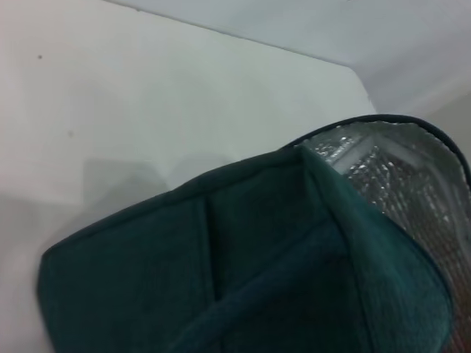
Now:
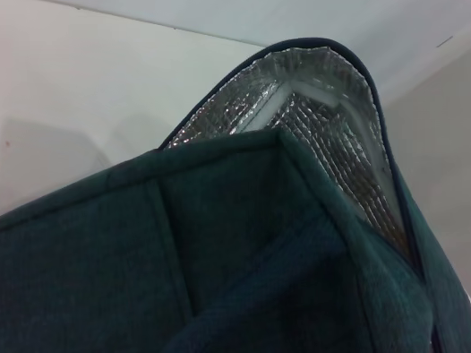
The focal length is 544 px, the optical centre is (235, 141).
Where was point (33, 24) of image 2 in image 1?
[98, 23]
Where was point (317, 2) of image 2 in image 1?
[362, 15]
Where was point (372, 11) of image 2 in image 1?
[416, 27]
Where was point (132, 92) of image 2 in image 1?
[182, 93]
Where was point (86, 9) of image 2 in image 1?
[145, 11]
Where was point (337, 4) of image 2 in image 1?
[381, 18]
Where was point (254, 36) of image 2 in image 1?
[298, 44]
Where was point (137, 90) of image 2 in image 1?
[187, 90]
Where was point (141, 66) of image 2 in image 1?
[192, 68]
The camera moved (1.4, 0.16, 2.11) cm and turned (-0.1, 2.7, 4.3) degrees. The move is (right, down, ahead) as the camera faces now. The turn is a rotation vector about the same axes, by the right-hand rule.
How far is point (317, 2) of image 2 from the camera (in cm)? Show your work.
Same point in image 1: (362, 15)
Lens distortion: small
Corrected for the turn = (362, 15) rotated by (0.1, -2.7, -4.3) degrees = (326, 7)
Parallax in x = 326 − 317 = 9 px, too small to triangulate
Depth by eye ≈ 67.0 cm
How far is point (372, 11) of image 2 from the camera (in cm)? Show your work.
Same point in image 1: (416, 27)
Lens distortion: small
Corrected for the turn = (416, 27) rotated by (0.1, -2.7, -4.3) degrees = (379, 15)
Parallax in x = 379 − 372 = 7 px, too small to triangulate
Depth by eye ≈ 78.7 cm
